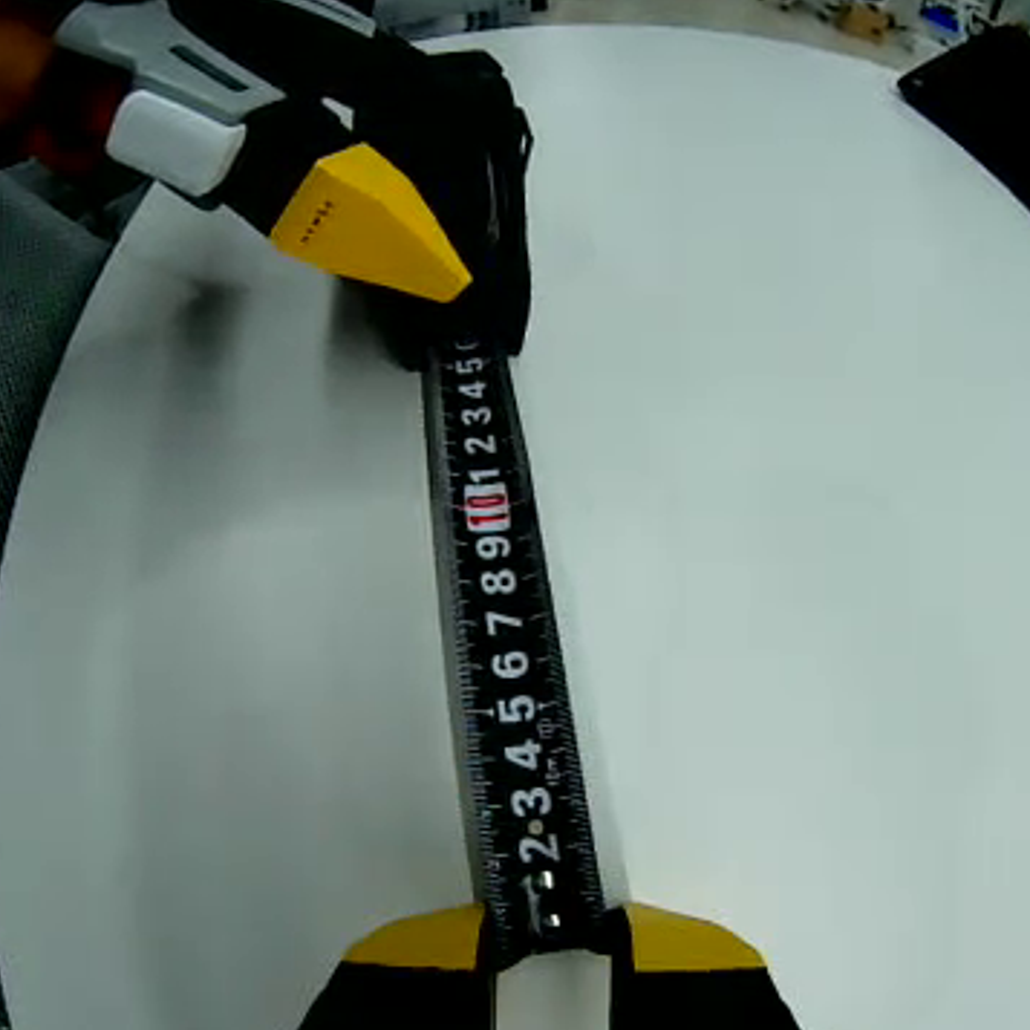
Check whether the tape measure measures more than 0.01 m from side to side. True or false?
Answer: True.
